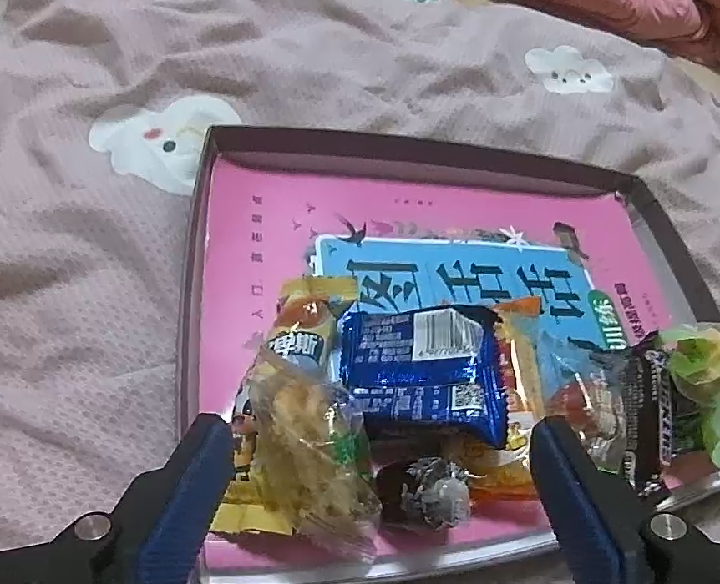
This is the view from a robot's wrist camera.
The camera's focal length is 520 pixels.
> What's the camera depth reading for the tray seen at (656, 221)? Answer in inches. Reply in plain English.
From the viewpoint of this photo, the tray seen at (656, 221) is 12.6 inches away.
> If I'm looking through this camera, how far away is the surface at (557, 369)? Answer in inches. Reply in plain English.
Judging by eye, the surface at (557, 369) is 9.6 inches from the camera.
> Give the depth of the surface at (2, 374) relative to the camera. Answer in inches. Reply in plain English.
The camera is separated from the surface at (2, 374) by 7.2 inches.
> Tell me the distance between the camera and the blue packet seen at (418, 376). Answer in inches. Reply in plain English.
The distance between the lens and the blue packet seen at (418, 376) is 7.8 inches.
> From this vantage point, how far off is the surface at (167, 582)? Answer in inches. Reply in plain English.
In this image, the depth of the surface at (167, 582) is roughly 2.9 inches.
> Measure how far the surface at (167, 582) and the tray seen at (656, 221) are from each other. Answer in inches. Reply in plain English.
As the crow flies, the surface at (167, 582) to the tray seen at (656, 221) is 14.2 inches.
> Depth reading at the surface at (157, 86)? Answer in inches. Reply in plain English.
Relative to the camera, the surface at (157, 86) sits at a depth of 11.7 inches.
